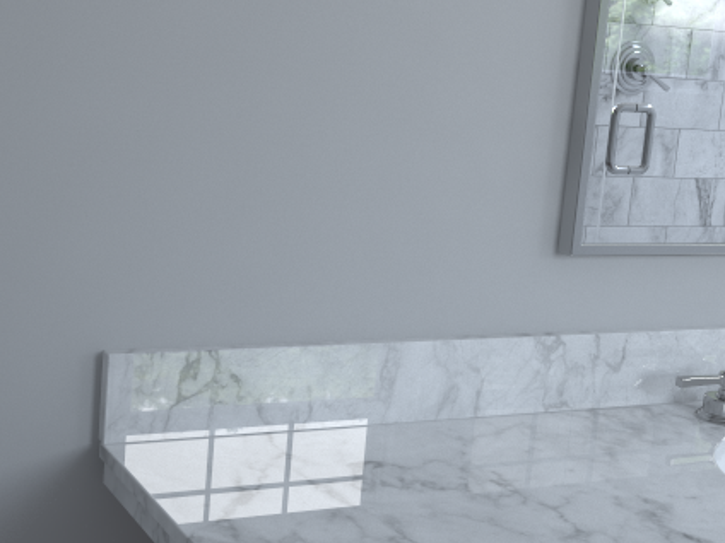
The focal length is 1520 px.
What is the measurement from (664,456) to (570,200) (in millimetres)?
363

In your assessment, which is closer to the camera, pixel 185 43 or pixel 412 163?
pixel 185 43

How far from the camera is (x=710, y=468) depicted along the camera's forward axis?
6.18 ft

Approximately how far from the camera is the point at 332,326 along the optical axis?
1917mm

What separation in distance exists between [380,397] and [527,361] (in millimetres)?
221

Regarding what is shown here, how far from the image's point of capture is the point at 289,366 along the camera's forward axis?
1.88m

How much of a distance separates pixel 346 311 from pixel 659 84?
527 mm

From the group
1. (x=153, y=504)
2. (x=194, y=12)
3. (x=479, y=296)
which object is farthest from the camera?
(x=479, y=296)

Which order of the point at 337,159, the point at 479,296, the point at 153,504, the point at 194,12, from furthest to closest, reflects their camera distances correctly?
the point at 479,296 → the point at 337,159 → the point at 194,12 → the point at 153,504

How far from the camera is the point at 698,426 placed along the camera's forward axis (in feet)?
6.76

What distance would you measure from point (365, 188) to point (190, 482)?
43 centimetres

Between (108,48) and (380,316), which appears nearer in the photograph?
(108,48)

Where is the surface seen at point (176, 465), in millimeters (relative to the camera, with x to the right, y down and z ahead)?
(-209, 220, 1750)

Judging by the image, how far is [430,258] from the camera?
196 centimetres

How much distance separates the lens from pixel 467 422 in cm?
200

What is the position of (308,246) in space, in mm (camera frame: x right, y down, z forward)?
(-65, -30, 1878)

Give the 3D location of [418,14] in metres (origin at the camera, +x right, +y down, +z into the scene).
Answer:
(0.07, -0.32, 1.87)

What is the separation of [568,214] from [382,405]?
359mm

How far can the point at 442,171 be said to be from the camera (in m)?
1.93

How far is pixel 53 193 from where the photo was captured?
5.67 feet

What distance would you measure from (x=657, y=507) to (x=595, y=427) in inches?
11.7

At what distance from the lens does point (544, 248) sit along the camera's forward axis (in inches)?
79.9

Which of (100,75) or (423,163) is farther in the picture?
(423,163)
